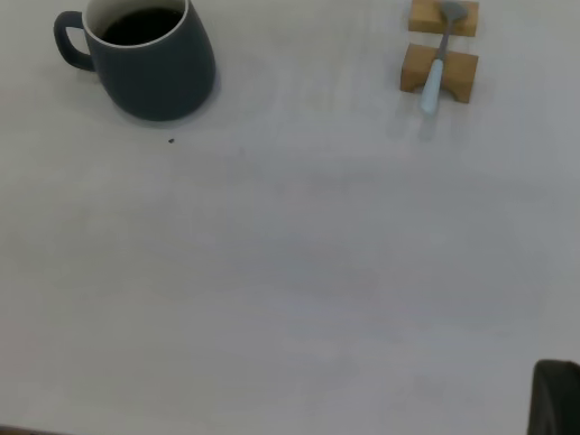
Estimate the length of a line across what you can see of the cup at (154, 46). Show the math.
Actual size ≈ 9.4 cm
Edges: (98, 79), (200, 20)
Size in the image = √((200 − 98)² + (79 − 20)²) = 118 px
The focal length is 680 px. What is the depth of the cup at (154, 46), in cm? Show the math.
Distance = focal length × actual size / size in the image = 680 × 9.4 / 118 = 54.2 cm
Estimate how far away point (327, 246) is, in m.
0.52
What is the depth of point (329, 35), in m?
0.62
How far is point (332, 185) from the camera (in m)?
0.54
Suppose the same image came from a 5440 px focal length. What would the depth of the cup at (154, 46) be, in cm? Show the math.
Distance = focal length × actual size / size in the image = 5440 × 9.4 / 118 = 433.4 cm
